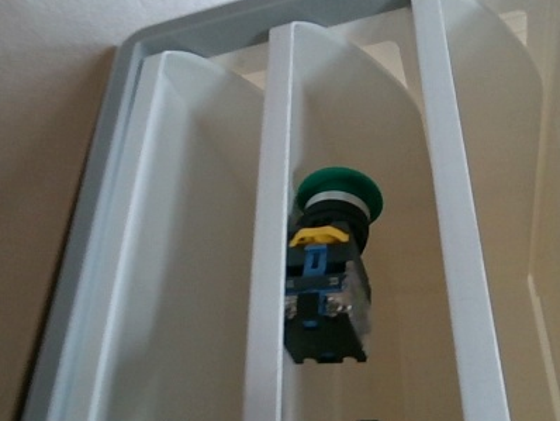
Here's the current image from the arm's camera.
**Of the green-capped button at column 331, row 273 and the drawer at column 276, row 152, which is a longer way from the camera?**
My answer is the drawer.

